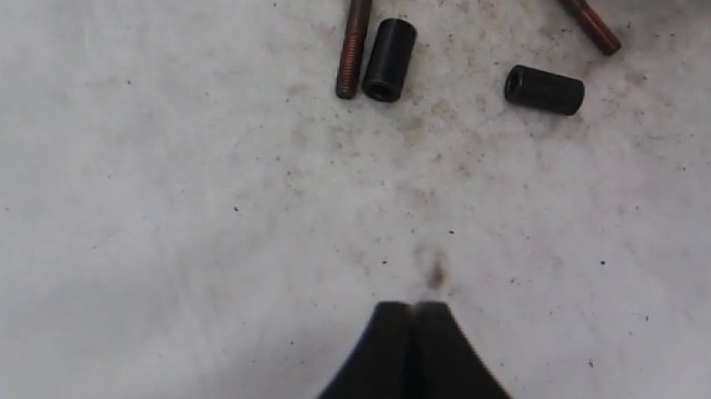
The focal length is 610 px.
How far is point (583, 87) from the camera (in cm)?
29.8
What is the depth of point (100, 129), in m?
0.234
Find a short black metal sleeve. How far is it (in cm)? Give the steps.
Position in the image: (385, 77)
Edge pixels: (379, 99), (401, 20)
Span in pixels = √((401 - 379)² + (99 - 20)²) = 82 px
Real span ≈ 3.8 cm
Depth = focal length × real span / span in pixels = 610 × 3.8 / 82 = 28.3 cm
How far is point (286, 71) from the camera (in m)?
0.266
